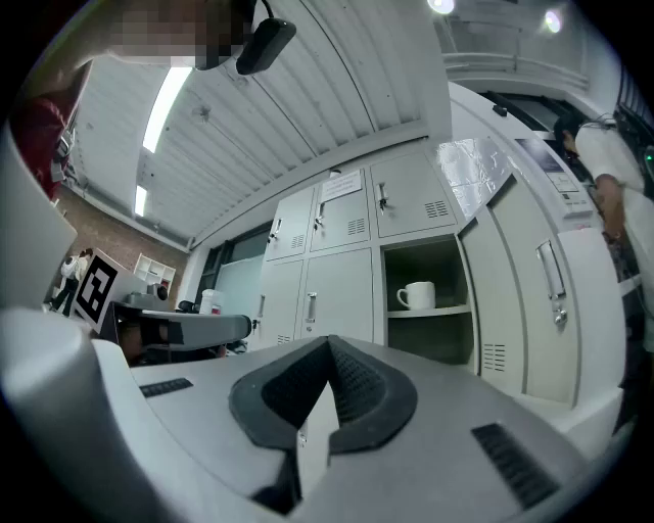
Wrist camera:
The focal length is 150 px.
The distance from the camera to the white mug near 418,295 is 0.44 m.
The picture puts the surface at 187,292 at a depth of 3.05 m.
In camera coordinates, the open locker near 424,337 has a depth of 0.64 m.
